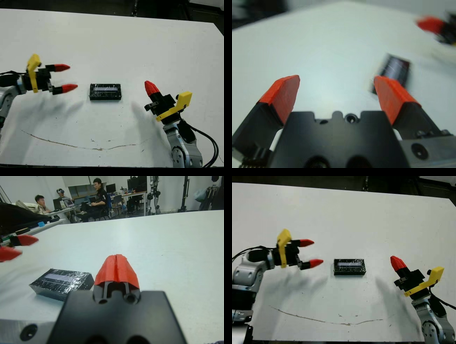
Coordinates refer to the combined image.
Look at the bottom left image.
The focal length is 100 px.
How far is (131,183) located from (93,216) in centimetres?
132.1

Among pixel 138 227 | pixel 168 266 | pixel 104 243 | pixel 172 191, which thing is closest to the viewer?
pixel 168 266

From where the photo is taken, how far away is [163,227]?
0.437 meters

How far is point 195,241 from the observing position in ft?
0.942

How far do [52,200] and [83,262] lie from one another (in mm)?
3550

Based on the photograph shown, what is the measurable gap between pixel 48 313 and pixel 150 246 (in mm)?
287

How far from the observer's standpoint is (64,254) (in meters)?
0.369

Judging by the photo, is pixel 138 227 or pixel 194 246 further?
pixel 138 227

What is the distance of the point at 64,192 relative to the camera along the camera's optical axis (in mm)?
3228

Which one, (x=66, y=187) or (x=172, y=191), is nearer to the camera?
(x=172, y=191)

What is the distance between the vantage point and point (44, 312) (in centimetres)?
16.9

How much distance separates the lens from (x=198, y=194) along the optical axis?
2.188 meters

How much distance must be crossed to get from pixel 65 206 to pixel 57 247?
316.3cm

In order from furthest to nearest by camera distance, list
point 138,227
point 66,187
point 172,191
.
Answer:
1. point 66,187
2. point 172,191
3. point 138,227

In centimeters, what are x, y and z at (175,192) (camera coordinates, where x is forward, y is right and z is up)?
(251.3, 145.6, 180.5)

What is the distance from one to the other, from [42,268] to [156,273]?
307mm

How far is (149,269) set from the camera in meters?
0.217

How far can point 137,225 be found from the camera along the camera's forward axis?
51.6 centimetres

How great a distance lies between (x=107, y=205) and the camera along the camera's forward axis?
2643 mm

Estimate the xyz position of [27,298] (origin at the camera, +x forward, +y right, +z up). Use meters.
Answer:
(0.207, -0.176, -0.063)

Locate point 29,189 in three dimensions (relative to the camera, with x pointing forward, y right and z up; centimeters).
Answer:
(244.8, -209.2, 186.6)

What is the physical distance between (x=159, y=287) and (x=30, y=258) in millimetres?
451

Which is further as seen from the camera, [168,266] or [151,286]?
[168,266]
